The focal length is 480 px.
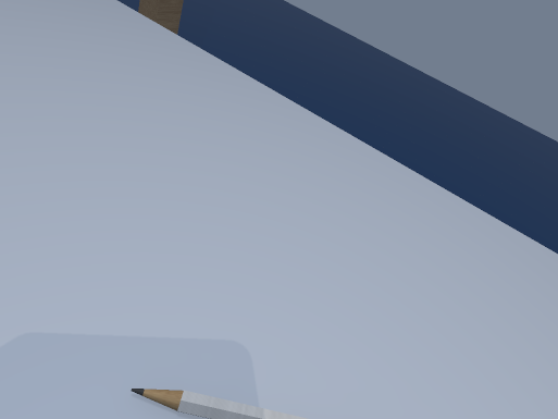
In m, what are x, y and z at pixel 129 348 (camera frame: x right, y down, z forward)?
(-0.052, 0.049, 0.175)

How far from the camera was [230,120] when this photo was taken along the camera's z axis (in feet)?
1.117

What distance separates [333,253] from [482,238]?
0.407 feet

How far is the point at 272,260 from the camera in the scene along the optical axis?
235mm

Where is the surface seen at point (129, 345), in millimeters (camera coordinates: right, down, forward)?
(-53, 49, 176)

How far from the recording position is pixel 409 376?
20.0 centimetres

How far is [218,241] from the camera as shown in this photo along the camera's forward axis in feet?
0.770

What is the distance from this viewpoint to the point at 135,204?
23.9cm

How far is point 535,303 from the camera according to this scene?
10.67 inches

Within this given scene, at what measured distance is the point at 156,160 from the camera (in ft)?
0.899

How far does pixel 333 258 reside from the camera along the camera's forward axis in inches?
9.83

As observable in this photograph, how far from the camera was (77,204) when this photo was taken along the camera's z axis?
0.228m

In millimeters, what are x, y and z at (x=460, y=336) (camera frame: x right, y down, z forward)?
(90, 63, 229)
